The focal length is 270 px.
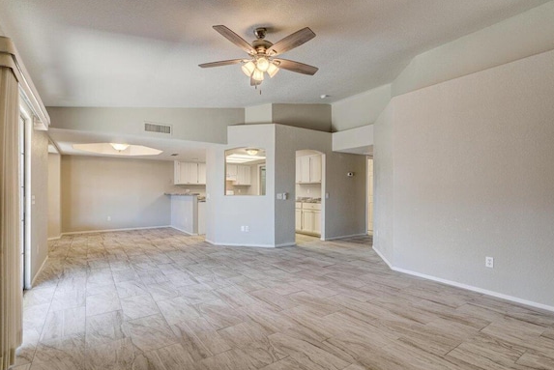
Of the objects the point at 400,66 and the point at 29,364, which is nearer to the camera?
the point at 29,364

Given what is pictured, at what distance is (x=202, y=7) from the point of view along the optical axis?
259 cm

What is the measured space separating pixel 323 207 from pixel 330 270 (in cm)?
251

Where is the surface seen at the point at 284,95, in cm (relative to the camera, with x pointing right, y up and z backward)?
(14, 178, -544)

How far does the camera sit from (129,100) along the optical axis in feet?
15.7

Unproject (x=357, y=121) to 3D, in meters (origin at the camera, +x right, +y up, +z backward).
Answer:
(1.76, 1.41, -6.12)

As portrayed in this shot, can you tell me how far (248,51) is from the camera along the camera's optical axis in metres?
2.95

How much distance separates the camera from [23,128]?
3206 mm

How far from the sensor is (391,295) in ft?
10.3

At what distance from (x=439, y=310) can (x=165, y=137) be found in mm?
5243

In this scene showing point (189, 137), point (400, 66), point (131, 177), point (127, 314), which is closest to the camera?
point (127, 314)

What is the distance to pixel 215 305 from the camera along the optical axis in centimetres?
279

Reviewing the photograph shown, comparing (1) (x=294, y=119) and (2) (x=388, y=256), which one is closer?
(2) (x=388, y=256)

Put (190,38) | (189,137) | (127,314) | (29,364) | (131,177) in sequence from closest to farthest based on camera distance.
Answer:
(29,364)
(127,314)
(190,38)
(189,137)
(131,177)

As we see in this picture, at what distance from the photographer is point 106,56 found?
3.25 m

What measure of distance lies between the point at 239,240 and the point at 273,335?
12.1 ft

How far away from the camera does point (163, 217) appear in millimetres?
8782

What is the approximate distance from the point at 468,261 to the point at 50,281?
539 cm

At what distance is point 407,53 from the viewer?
3.99 metres

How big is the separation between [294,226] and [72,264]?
412 centimetres

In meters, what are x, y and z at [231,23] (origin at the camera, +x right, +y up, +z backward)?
(-0.49, 1.71, -2.91)

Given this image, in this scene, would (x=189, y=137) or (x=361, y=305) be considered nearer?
(x=361, y=305)

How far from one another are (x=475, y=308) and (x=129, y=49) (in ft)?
15.6
